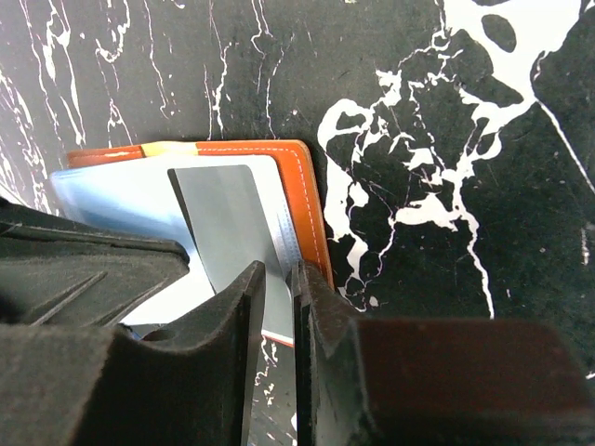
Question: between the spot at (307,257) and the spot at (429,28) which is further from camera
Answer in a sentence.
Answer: Seen from the camera, of the spot at (307,257) and the spot at (429,28) the further one is the spot at (307,257).

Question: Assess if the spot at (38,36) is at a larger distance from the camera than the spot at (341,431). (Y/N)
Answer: Y

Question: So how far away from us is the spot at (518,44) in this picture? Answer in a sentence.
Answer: The depth of the spot at (518,44) is 80 millimeters.

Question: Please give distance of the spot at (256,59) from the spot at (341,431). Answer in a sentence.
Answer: The Euclidean distance from the spot at (256,59) to the spot at (341,431) measures 119 millimeters.

